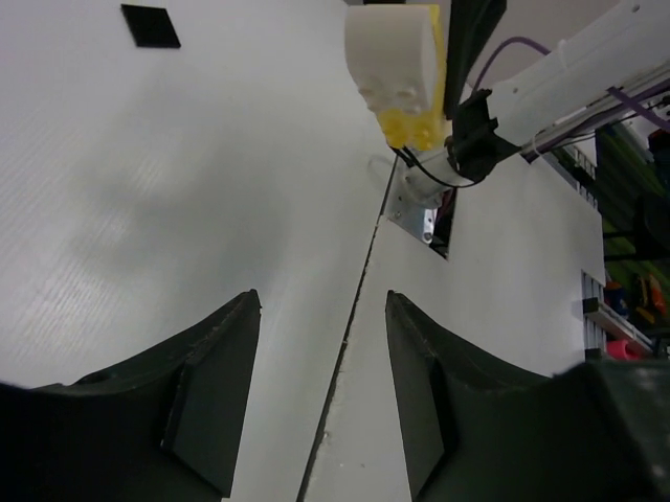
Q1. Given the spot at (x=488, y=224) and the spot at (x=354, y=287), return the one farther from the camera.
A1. the spot at (x=488, y=224)

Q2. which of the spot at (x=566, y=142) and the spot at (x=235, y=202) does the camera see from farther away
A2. the spot at (x=566, y=142)

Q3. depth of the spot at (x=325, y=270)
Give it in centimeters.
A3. 47.7 cm

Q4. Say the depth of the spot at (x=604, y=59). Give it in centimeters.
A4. 37.8 cm

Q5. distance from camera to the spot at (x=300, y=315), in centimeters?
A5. 44.0 cm

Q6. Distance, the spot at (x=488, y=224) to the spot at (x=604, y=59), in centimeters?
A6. 34.4 cm

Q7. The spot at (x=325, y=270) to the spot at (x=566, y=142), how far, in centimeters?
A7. 61.1 cm

